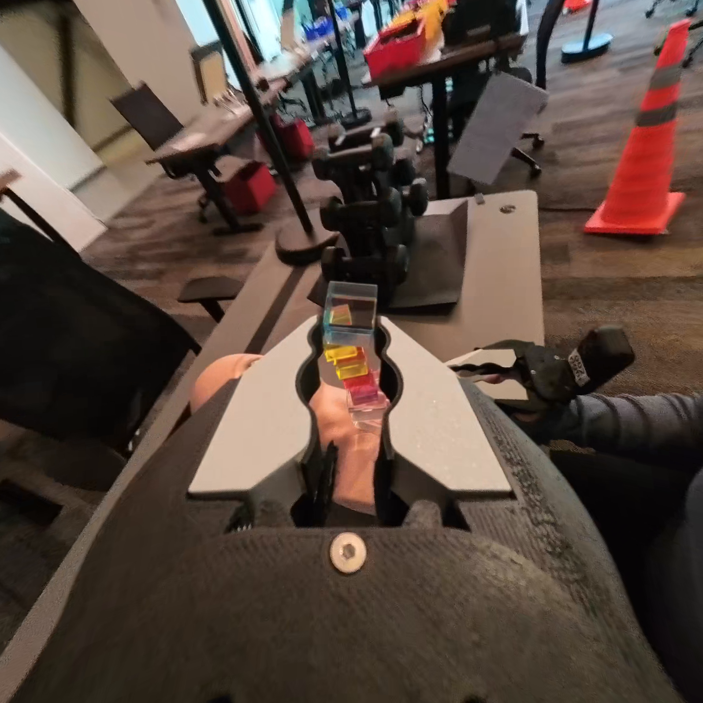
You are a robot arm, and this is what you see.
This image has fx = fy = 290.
The spot at (437, 16) or the spot at (232, 250), which one's closer?
Options: the spot at (437, 16) | the spot at (232, 250)
-> the spot at (437, 16)
need distance the spot at (606, 409) to the spot at (232, 250)
Options: 1.68 m | 2.69 m | 1.05 m
-> 2.69 m
Determine whether the spot at (38, 182) or the spot at (606, 409) is closer to the camera.
Options: the spot at (606, 409) | the spot at (38, 182)
-> the spot at (606, 409)
What is the depth value of the spot at (61, 35)?
Options: 10.28 m | 4.68 m
-> 4.68 m
How much more depth does the spot at (17, 105) have than the spot at (122, 275)?
Options: 0.61 m | 2.16 m | 0.93 m | 1.42 m
-> 1.42 m
